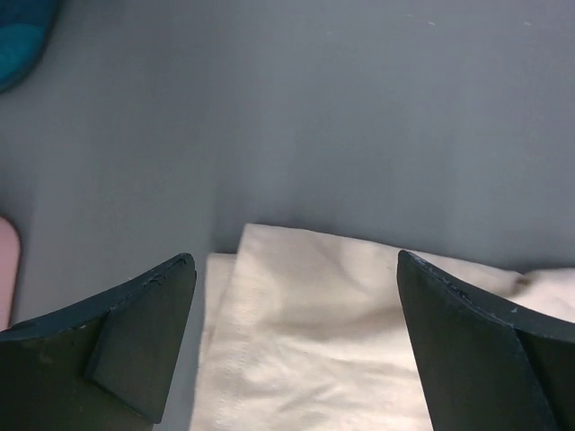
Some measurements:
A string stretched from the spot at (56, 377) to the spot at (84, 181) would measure 8.1 inches.
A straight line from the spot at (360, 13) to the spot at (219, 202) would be 6.0 inches long.
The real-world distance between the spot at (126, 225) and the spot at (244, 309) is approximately 3.9 inches.
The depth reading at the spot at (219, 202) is 9.0 inches.
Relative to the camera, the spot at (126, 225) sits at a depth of 9.2 inches.
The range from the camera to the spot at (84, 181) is 9.4 inches.
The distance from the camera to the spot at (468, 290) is 3.9 inches.
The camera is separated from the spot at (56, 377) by 2.5 inches.
